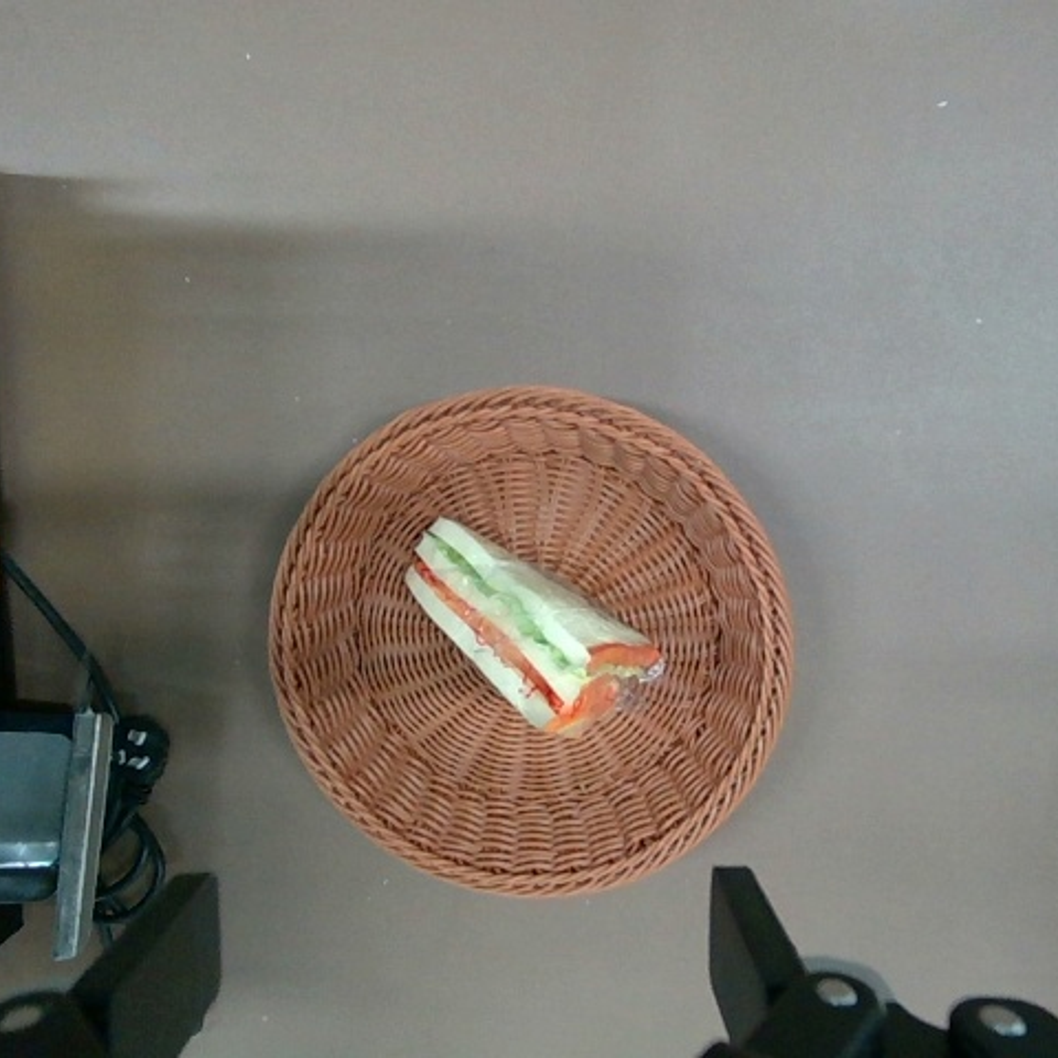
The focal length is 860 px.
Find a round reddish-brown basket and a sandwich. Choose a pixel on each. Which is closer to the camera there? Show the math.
Round reddish-brown basket: at (571, 479), depth ≈ 49.9 cm
Sandwich: at (563, 660), depth ≈ 40.3 cm
Compare the depths: 40.3 < 49.9
Closer: sandwich
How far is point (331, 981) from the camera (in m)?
0.575
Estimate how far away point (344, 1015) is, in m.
0.578
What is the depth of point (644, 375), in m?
0.502
